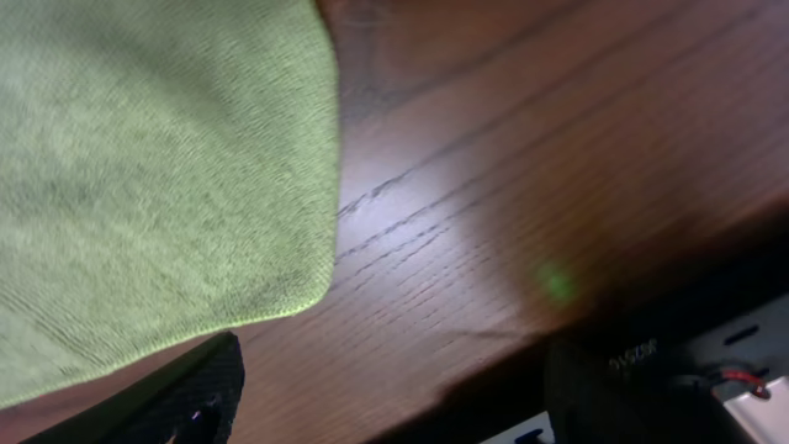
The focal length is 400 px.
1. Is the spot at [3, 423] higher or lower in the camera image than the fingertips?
lower
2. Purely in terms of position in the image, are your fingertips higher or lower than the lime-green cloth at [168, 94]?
lower
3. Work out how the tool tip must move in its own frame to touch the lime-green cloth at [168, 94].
left 7.1 cm, up 5.5 cm, forward 6.0 cm
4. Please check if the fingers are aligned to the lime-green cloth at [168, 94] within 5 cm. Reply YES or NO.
NO
